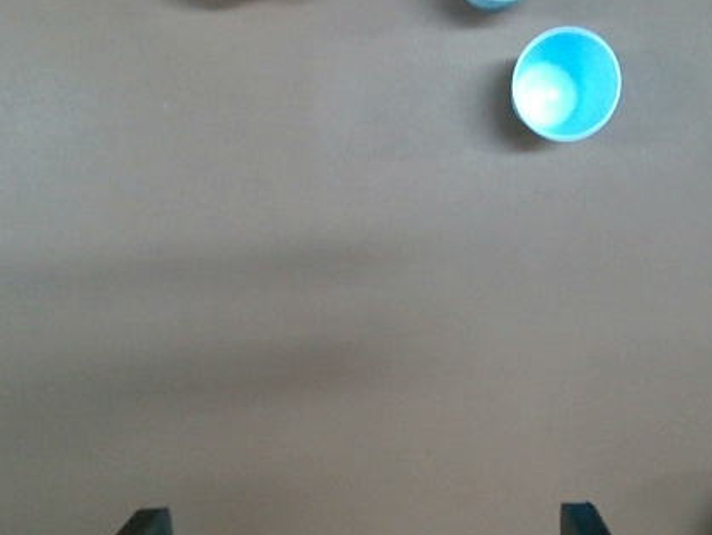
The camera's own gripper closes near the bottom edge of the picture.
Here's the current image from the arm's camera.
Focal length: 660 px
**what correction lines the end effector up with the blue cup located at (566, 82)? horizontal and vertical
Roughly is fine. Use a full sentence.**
Lining the jaws up with the blue cup located at (566, 82) requires a translation of 138 mm to the right and 170 mm up.

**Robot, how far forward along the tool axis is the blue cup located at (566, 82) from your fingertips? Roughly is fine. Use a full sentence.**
In the pointing direction, the distance still to close between the jaws and the blue cup located at (566, 82) is 387 mm.

